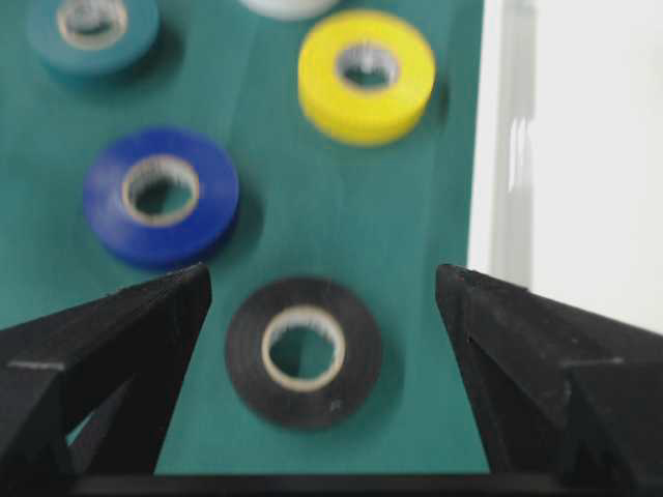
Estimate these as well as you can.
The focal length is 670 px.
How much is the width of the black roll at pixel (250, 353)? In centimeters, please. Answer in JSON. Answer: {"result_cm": 6.9}
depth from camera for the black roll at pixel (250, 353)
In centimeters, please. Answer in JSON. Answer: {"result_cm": 29.5}
